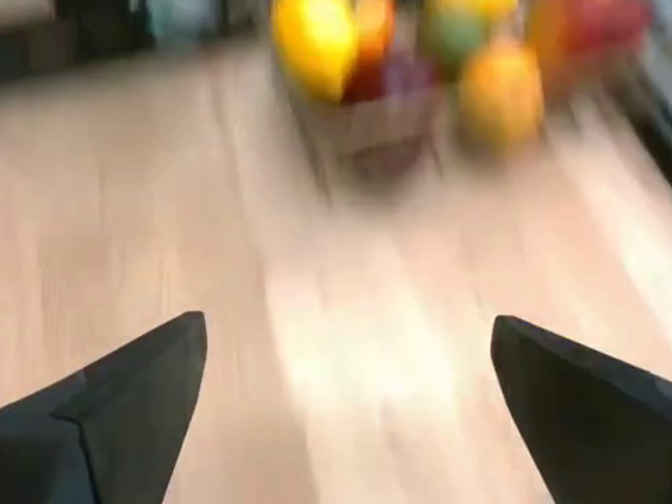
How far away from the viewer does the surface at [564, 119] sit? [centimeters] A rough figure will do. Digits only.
36
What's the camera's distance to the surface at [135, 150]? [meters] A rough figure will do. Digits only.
0.34
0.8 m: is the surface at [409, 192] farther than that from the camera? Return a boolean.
false
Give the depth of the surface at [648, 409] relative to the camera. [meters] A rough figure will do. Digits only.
0.07
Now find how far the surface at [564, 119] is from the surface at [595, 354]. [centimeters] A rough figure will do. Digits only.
33
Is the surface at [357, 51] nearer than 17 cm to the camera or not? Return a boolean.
false
